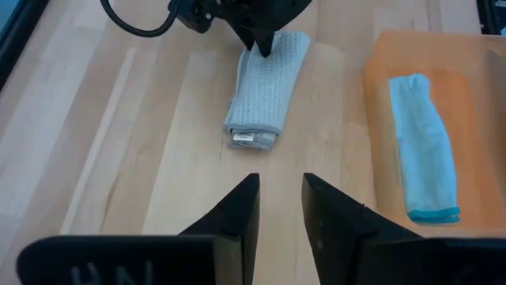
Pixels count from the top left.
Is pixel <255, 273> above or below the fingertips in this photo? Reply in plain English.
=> In the photo, pixel <255, 273> is below the fingertips.
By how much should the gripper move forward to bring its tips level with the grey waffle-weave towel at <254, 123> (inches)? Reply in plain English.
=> The approach depth from the fingertips to the grey waffle-weave towel at <254, 123> is about 8.5 inches.
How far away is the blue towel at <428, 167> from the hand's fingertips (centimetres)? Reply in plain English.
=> The separation between the fingertips and the blue towel at <428, 167> measures 29.3 centimetres.
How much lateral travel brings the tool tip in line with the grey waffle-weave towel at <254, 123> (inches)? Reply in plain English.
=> To line the gripper up with the grey waffle-weave towel at <254, 123>, it needs to move 0.5 inches left.
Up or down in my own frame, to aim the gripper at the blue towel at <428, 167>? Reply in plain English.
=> In the gripper frame, the vertical direction toward the blue towel at <428, 167> is down.
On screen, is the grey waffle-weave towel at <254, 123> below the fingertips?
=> No.
